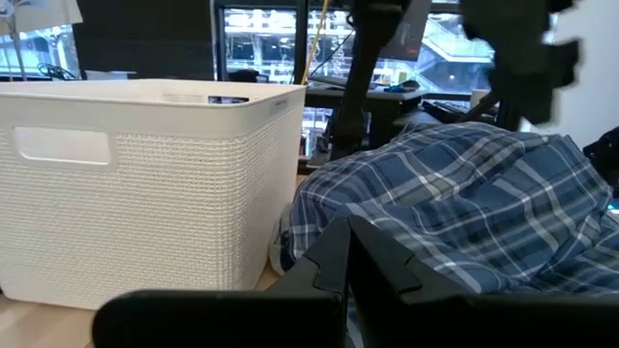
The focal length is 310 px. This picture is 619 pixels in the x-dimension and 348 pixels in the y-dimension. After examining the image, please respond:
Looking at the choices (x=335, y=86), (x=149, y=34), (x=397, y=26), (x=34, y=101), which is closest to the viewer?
(x=34, y=101)

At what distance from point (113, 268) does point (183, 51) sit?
295.0 cm

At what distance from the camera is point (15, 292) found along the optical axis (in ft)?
1.124

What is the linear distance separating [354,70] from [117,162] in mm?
472

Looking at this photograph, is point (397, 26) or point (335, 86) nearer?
point (397, 26)

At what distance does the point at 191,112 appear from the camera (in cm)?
23.5

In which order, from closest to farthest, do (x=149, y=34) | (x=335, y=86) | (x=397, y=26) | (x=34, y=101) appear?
1. (x=34, y=101)
2. (x=397, y=26)
3. (x=335, y=86)
4. (x=149, y=34)

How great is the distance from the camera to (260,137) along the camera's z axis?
30.0cm

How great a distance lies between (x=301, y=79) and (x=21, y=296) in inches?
42.27

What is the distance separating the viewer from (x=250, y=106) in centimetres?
25.0

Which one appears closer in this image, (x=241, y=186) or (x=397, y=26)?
(x=241, y=186)

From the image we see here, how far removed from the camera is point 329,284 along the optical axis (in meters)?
0.060

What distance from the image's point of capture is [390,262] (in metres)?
0.069

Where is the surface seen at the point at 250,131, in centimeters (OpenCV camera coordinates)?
(-5.2, -3.8, 26.7)

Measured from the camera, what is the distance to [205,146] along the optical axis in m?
0.243

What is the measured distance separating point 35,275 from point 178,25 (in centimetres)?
296.7

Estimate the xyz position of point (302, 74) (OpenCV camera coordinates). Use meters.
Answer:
(-0.039, -0.404, 1.242)

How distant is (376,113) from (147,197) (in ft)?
3.349

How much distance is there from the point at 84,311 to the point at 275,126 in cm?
28.7

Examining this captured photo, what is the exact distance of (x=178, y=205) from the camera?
0.269m

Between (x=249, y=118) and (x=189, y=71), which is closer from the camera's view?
(x=249, y=118)

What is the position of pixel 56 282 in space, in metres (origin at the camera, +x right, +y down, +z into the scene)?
(-0.272, 0.113, 0.330)

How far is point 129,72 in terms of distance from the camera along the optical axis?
290.8cm
